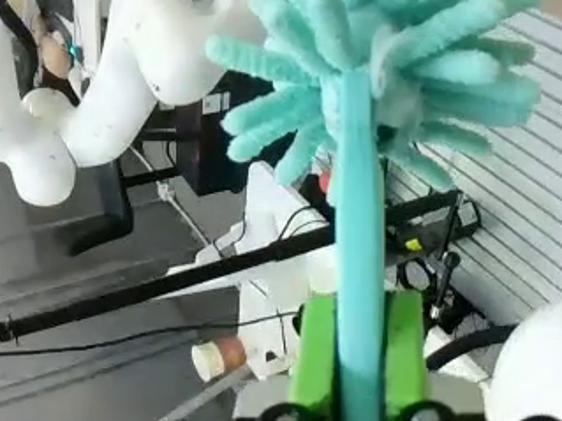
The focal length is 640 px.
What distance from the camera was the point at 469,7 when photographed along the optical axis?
140 mm

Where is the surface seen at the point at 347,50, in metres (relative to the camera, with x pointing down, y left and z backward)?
(-0.037, -0.015, -0.144)

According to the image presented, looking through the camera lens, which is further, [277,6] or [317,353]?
[277,6]

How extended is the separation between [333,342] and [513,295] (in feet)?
2.749

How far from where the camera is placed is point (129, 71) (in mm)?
909

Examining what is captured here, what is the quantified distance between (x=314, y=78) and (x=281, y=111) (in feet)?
0.046

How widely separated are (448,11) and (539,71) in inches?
27.02

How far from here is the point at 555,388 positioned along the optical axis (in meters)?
0.362

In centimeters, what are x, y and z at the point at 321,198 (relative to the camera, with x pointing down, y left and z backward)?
(-2.2, -7.1, -111.5)

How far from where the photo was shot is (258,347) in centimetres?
143.1

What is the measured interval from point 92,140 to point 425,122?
0.912 m

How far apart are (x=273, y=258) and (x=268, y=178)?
0.589m

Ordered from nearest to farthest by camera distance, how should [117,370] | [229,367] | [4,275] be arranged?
[229,367]
[117,370]
[4,275]

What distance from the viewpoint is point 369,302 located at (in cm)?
12.9

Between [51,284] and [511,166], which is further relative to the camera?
[51,284]

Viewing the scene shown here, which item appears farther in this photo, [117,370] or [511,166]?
[117,370]

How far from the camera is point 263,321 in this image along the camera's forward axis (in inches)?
54.20

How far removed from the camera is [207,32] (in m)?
0.879

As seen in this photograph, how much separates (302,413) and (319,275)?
3.473 ft

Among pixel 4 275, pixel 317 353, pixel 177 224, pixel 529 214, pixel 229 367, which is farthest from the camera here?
pixel 177 224

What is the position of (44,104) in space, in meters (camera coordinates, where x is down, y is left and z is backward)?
(-0.176, 0.407, -1.029)

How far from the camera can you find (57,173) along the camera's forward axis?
1.022 metres

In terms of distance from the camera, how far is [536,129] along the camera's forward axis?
0.782 meters
